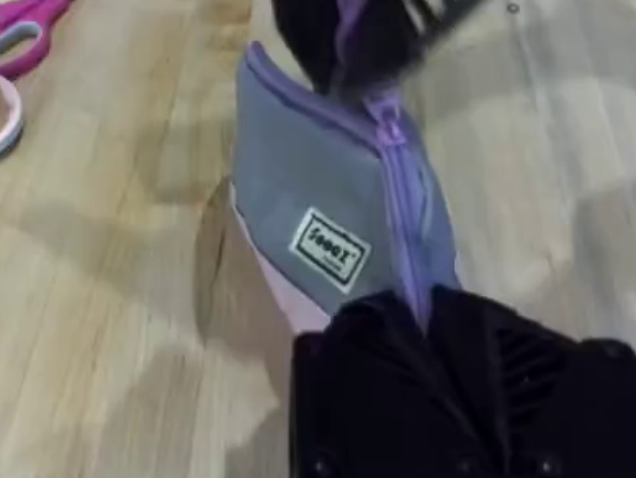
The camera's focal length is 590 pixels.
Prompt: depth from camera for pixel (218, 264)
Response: About 0.352 meters.

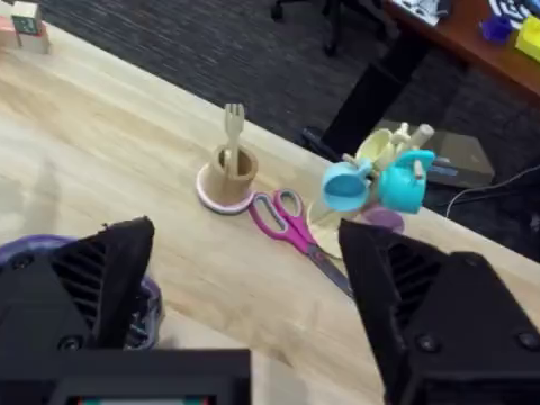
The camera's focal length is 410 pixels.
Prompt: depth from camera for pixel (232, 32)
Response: About 2.026 meters.

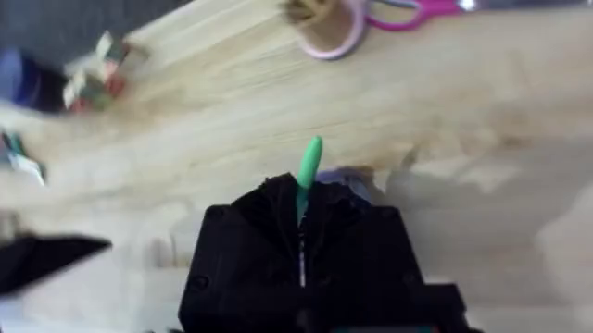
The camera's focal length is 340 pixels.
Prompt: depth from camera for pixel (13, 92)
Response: About 0.566 meters.

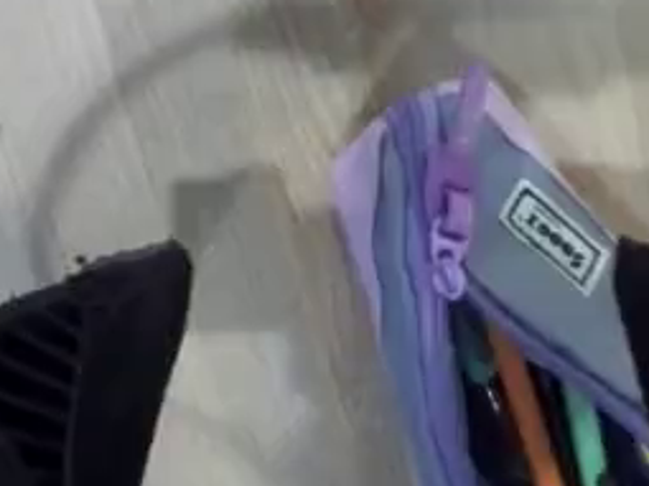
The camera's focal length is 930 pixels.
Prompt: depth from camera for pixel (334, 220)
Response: About 0.354 meters.

